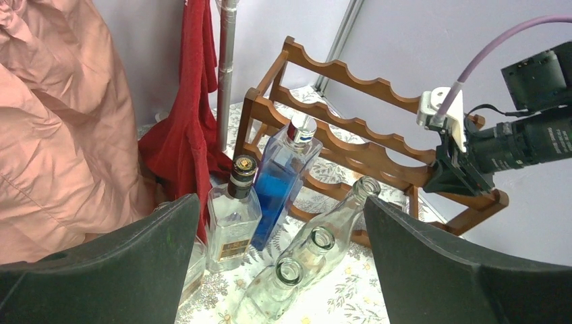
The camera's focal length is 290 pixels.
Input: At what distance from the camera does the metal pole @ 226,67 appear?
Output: roughly 47.2 centimetres
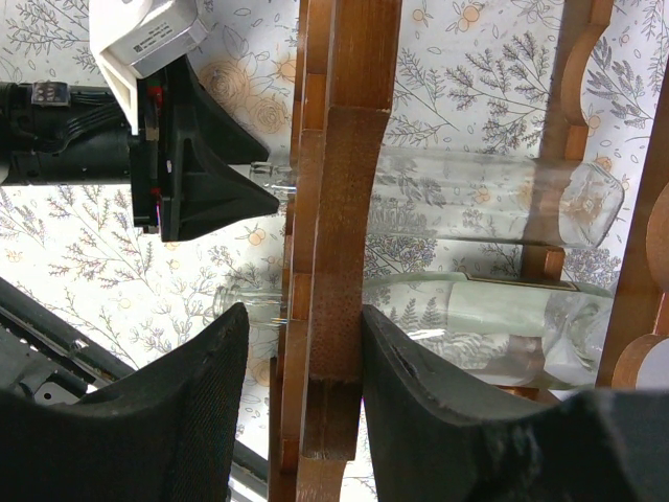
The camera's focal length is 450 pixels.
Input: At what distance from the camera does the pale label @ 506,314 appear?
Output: roughly 35.6 centimetres
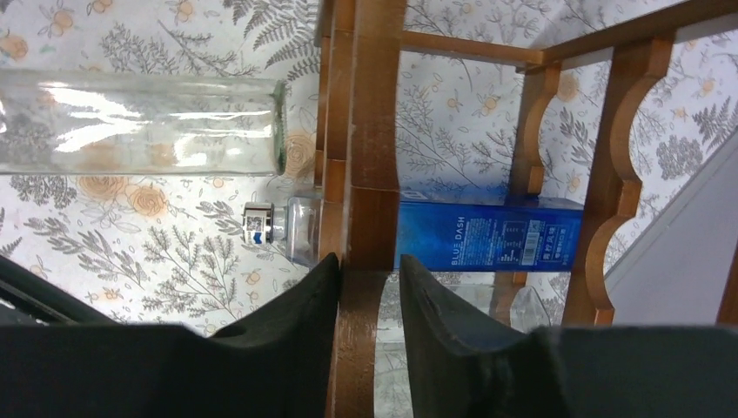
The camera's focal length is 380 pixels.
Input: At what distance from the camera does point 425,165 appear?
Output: roughly 38.7 centimetres
